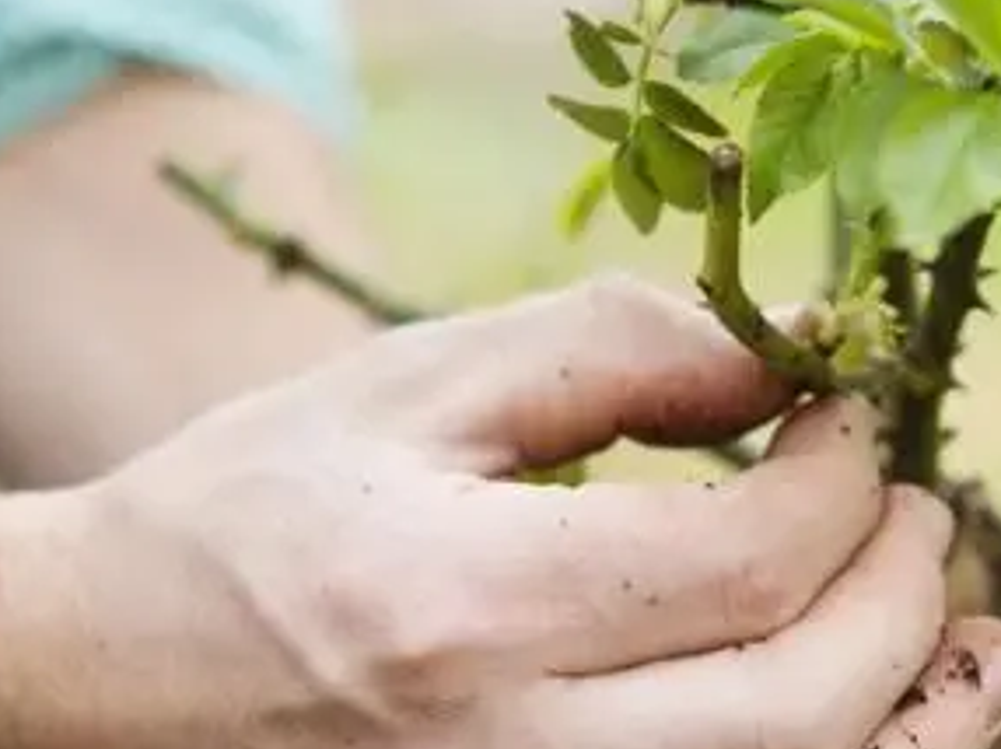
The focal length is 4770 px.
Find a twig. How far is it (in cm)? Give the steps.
Location: (337, 281)
Endpoints: (162, 169), (750, 463)
Span in the image = √((750 − 162)² + (463 − 169)²) = 657 px
Real span ≈ 10.8 cm
Depth = focal length × real span ÷ span in the image = 4770 × 10.8 ÷ 657 = 78.4 cm
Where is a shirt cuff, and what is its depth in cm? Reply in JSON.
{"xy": [8, 33], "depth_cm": 91.5}
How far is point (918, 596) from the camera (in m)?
0.702
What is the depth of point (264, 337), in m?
0.916
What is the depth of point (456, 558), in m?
0.677
